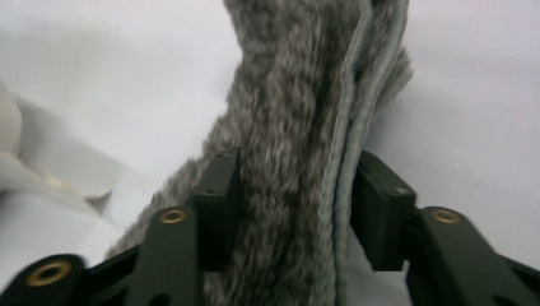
nearest pick (the point at (414, 33), the point at (522, 221)): the point at (522, 221)
the point at (94, 189) depth value: 0.17 m
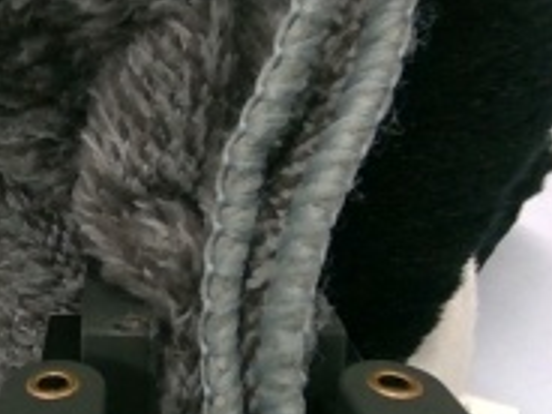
the point at (202, 58) depth value: 0.08 m
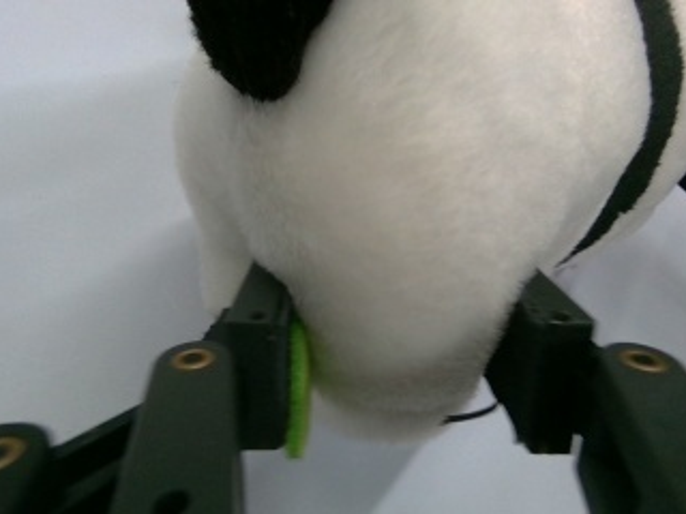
the point at (515, 236) depth value: 0.08 m
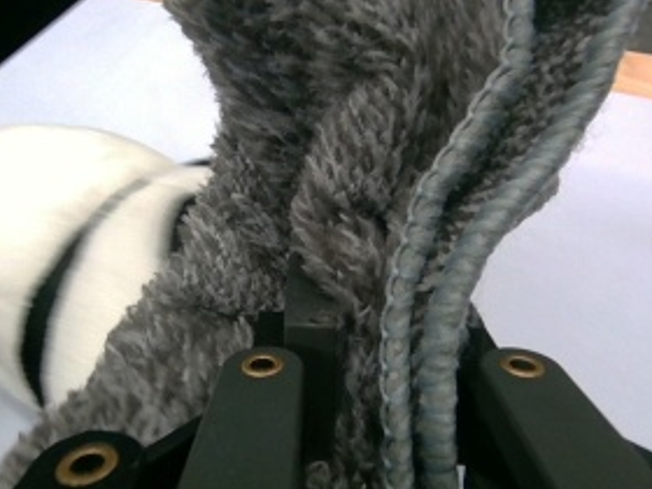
the point at (338, 175) depth value: 0.08 m
